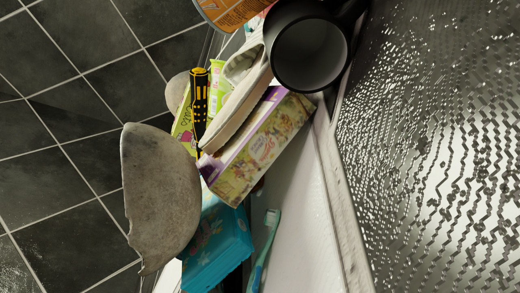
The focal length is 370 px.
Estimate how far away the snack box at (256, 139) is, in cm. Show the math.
Endpoints: (300, 93), (213, 193)
Actual size ~ 16.5 cm
Size in the image = sqrt((300 - 213)**2 + (193 - 93)**2) = 133 px
Depth = focal length * actual size / size in the image = 370 * 16.5 / 133 = 45.9 cm
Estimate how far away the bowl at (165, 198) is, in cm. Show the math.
Endpoints: (130, 121), (145, 276)
Actual size ~ 18.7 cm
Size in the image = sqrt((145 - 130)**2 + (276 - 121)**2) = 156 px
Depth = focal length * actual size / size in the image = 370 * 18.7 / 156 = 44.4 cm
